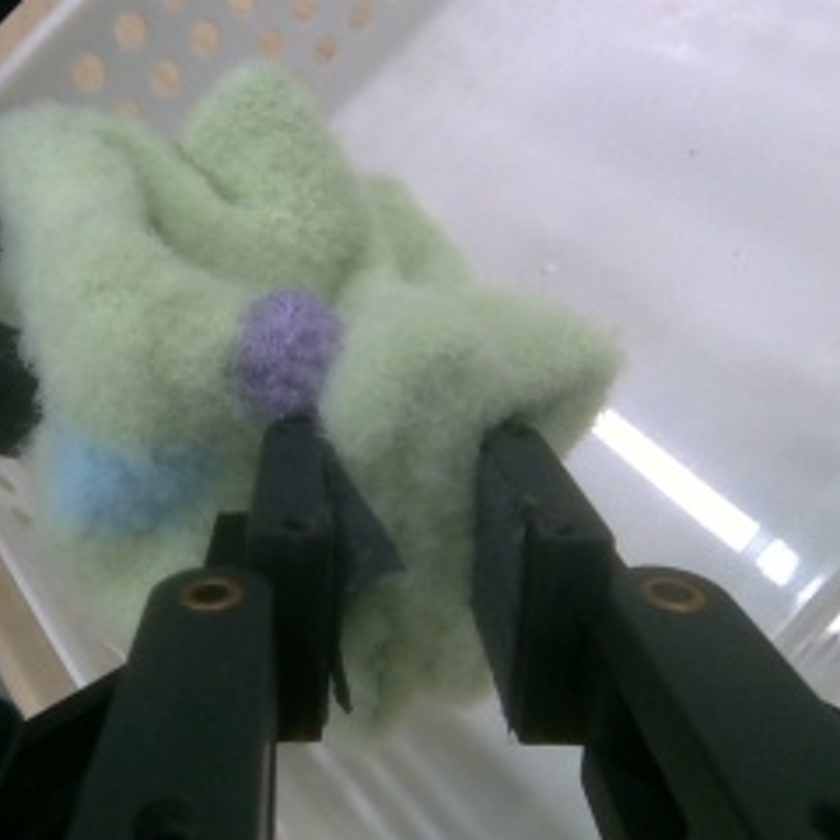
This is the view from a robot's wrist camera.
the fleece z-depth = 9.3 centimeters
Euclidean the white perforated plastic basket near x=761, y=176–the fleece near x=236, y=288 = 16.1 centimeters
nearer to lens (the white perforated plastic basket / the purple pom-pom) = the purple pom-pom
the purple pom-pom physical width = 1.1 centimeters
